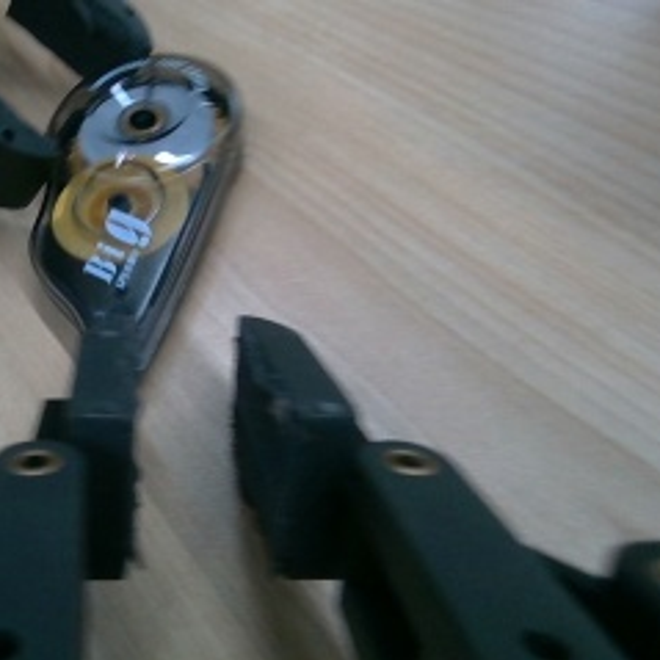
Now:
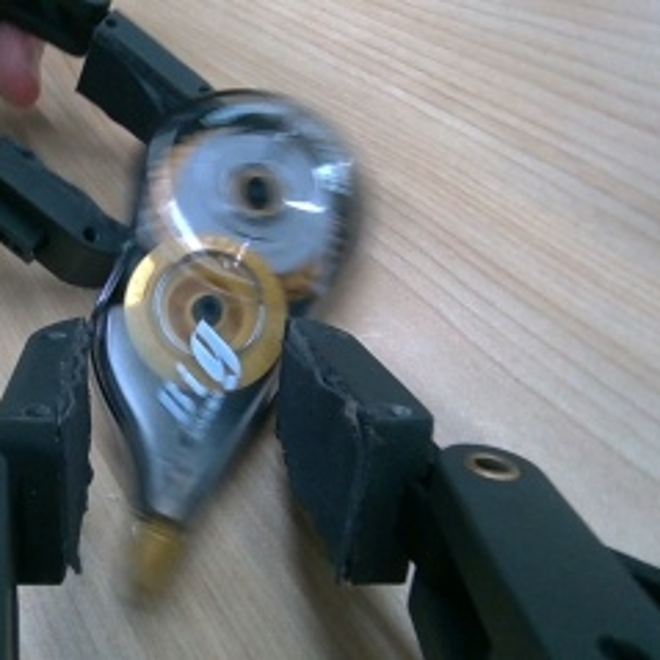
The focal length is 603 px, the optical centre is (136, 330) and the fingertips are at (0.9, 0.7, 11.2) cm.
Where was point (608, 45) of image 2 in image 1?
[500, 24]
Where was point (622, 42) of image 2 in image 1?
[512, 22]
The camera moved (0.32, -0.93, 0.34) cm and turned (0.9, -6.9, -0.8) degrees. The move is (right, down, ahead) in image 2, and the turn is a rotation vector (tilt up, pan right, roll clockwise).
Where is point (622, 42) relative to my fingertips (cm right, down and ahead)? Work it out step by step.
In image 1: (512, 22)
Lens distortion: small
With the camera's turn undone = (512, 22) rotated by (-0.9, 6.9, 0.8) degrees = (623, 13)
Parallax in y = 13 - 42 = -29 px
Pixels from centre = 13 - 330 = -317 px
Depth = (focal length · move down - pixels from centre · move ahead) / parallax = (603 · (-0.93) - (-317) · 0.34) / (-29) = (-560.79 - (-107.78)) / (-29) = -453.01 / (-29) = 15.6 cm
Right of the camera = (x - centre x) · depth / focal length = (622 - 136) · 15.6 / 603 = 12.6 cm
Down from the camera = (y - centre y) · depth / focal length = (42 - 330) · 15.6 / 603 = -7.5 cm
From the fingertips = (right, down, depth) - fingertips = (12.6, -7.5, 15.6) - (0.9, 0.7, 11.2) = (11.7, -8.2, 4.4) cm
Would closing now pinch that exact spot? no
